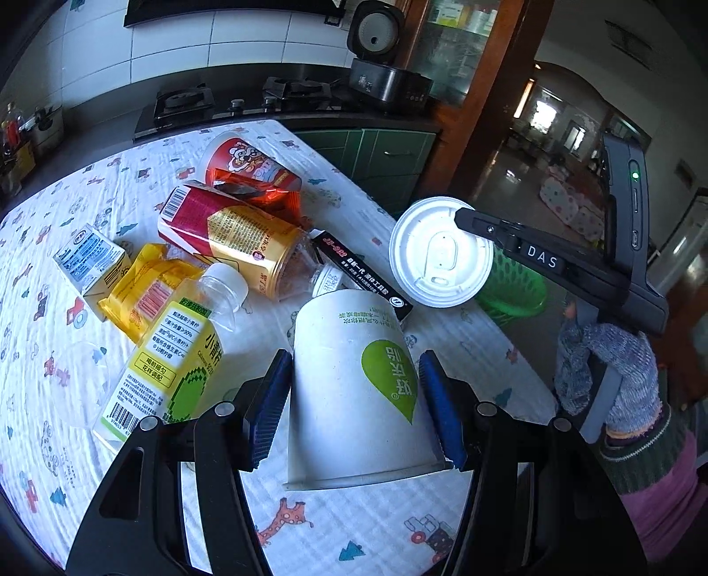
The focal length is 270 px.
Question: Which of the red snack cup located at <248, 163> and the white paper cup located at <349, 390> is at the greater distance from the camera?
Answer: the red snack cup

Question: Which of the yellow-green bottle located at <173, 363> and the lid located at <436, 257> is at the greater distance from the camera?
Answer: the lid

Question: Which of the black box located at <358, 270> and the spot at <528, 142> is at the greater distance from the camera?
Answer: the spot at <528, 142>

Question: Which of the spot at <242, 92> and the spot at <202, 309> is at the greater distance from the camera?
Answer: the spot at <242, 92>

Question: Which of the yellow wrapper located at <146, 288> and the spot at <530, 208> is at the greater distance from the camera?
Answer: the spot at <530, 208>

